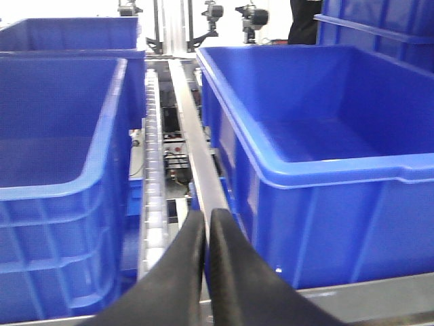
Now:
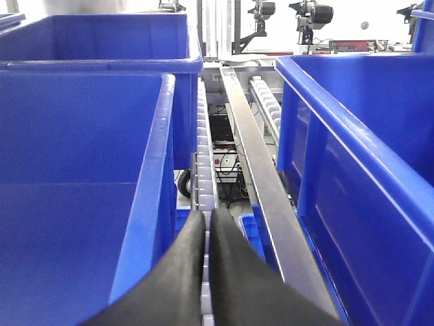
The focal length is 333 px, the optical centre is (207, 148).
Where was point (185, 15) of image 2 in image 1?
[137, 18]
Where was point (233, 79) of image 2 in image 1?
[180, 70]
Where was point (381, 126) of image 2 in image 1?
[270, 95]
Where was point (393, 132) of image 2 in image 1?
[279, 99]
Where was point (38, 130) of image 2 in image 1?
[32, 99]
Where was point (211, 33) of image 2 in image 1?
[167, 33]
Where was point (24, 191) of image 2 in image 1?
[22, 143]
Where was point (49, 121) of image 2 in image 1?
[40, 93]
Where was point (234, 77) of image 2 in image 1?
[180, 68]
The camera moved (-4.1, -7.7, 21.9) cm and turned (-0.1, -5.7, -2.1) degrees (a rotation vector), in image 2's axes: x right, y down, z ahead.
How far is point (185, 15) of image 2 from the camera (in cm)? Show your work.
Match in image 1: (137, 18)
Lens distortion: small
Without the rotation = (137, 18) rotated by (0.1, 5.7, 2.1) degrees = (176, 17)
Shift in x = 176 - 185 = -9 px, too small to triangulate
Depth by eye ~ 84.6 cm
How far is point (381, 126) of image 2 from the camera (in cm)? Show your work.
Match in image 1: (270, 95)
Lens distortion: small
Without the rotation = (270, 95) rotated by (0.1, 5.7, 2.1) degrees = (307, 96)
Shift in x = 307 - 381 = -74 px
Pixels from centre = 307 - 207 = 100 px
Depth = (focal length * move right - pixels from centre * move ahead) / shift = (333 * (-4.1) - 100 * 21.9) / (-74) = (-1365.3 - 2190) / (-74) = -3555.3 / (-74) = 48.0 cm
